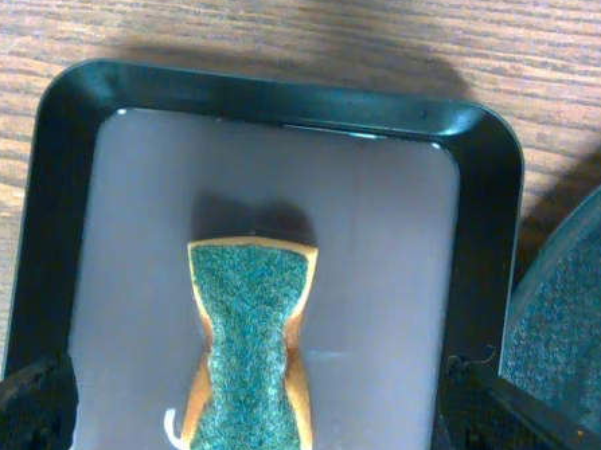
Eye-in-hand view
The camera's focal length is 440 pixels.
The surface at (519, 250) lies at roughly 8 inches from the camera.
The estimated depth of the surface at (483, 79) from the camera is 8 inches.
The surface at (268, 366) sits 7 inches from the camera.
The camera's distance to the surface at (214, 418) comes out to 7 inches.
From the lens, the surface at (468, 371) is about 3 inches away.
